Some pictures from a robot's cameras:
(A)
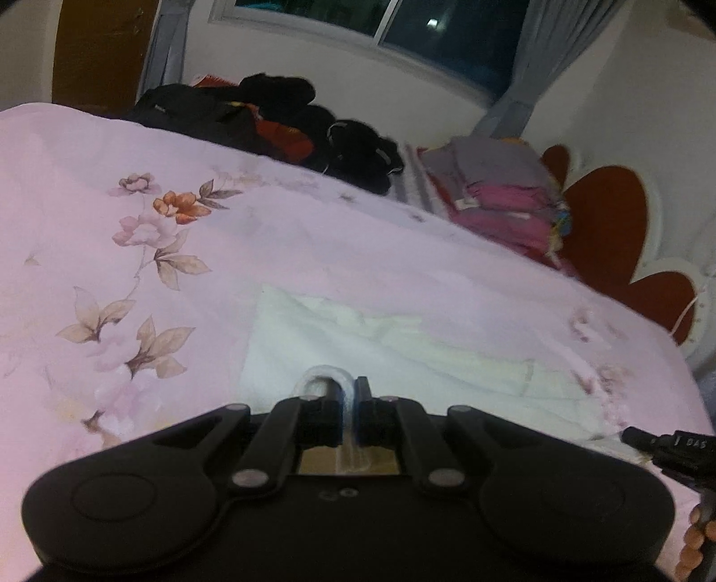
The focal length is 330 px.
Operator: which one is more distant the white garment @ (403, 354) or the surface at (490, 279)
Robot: surface at (490, 279)
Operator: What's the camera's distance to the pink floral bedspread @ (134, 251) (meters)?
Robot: 0.238
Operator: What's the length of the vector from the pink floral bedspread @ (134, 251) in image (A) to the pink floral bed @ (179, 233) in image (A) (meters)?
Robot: 0.045
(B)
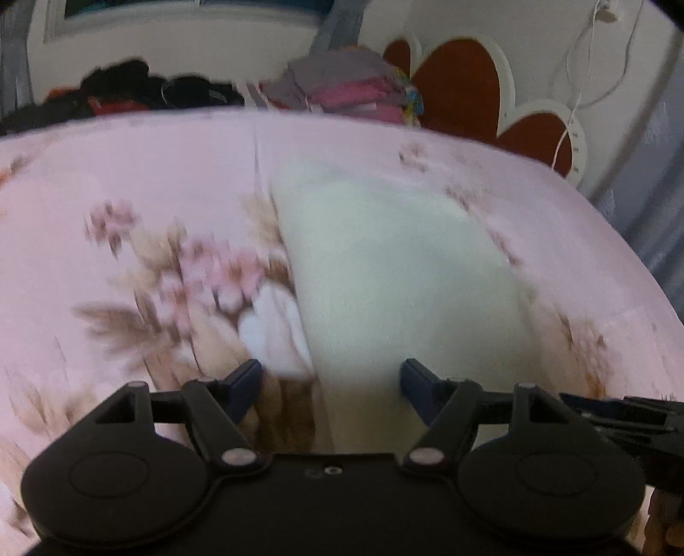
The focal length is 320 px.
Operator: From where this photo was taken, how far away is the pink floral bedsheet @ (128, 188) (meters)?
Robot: 0.240
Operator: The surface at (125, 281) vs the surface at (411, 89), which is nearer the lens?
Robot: surface at (125, 281)
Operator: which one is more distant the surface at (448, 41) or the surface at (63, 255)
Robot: surface at (448, 41)
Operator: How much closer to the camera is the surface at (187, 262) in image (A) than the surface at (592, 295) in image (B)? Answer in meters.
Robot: 0.095
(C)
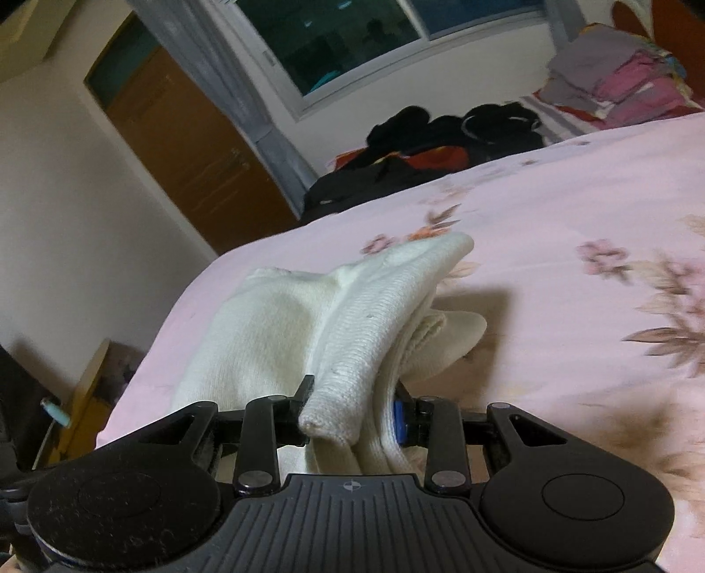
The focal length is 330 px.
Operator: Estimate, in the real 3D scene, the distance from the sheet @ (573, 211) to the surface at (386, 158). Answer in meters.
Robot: 0.947
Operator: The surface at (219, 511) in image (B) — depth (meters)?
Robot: 0.043
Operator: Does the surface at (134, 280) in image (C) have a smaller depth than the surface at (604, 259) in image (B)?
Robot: No.
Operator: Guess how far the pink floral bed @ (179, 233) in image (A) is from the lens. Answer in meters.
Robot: 0.267
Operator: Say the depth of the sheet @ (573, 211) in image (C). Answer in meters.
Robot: 0.295
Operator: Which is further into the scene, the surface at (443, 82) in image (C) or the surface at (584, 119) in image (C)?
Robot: surface at (443, 82) in image (C)
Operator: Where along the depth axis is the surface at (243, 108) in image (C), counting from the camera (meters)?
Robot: 1.577
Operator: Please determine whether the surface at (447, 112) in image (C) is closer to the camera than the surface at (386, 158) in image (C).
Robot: No.
